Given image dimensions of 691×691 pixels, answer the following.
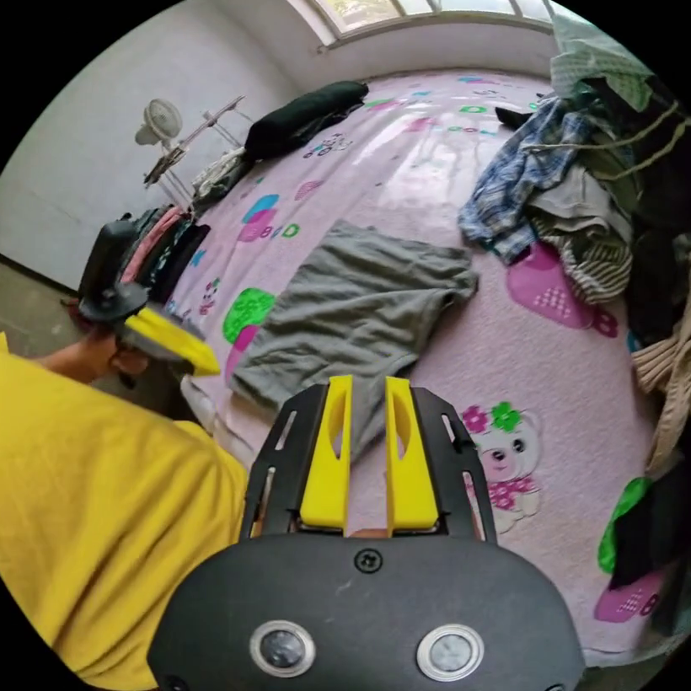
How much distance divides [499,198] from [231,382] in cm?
51.4

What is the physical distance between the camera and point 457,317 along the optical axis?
0.286 metres

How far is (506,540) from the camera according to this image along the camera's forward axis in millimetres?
161

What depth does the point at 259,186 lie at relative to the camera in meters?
0.770

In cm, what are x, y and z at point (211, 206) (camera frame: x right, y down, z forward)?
(-67.3, -71.6, 99.4)

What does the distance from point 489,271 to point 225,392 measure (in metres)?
0.487

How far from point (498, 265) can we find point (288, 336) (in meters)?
0.331

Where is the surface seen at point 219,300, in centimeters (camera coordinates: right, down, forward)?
(-32.0, -12.1, 55.9)

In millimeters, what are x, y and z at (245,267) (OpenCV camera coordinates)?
(-246, -196, 548)

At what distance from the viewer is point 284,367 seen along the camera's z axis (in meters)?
0.352

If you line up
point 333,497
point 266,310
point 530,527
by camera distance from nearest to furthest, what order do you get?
point 333,497 → point 530,527 → point 266,310

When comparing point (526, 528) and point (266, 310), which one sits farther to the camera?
point (266, 310)

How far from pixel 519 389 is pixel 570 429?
8.2 centimetres

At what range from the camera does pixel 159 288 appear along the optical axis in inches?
28.63

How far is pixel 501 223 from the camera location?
0.277 m

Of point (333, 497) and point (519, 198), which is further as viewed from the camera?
point (519, 198)

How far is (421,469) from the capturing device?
0.215 ft

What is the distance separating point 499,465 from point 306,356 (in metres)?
0.292

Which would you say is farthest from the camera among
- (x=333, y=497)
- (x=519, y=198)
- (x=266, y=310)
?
(x=266, y=310)

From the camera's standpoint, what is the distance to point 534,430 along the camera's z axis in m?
0.199

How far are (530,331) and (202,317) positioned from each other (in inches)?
27.41

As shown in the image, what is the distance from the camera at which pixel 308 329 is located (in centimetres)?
36.0

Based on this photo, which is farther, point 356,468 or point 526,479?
point 356,468
